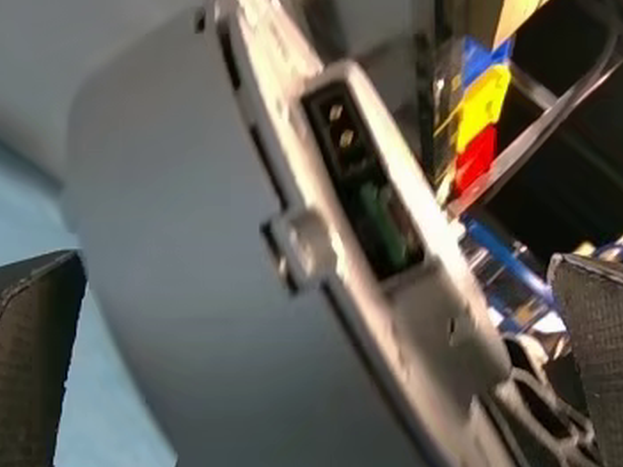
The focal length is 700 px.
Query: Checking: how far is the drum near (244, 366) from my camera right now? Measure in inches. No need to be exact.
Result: 3
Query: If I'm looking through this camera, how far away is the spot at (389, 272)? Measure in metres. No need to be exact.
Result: 0.09
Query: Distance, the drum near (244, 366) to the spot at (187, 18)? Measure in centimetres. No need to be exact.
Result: 5
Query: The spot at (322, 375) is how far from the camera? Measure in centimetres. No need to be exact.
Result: 8
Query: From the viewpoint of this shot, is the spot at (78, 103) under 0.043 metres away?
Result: no
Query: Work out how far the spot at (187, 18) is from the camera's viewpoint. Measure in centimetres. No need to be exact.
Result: 10
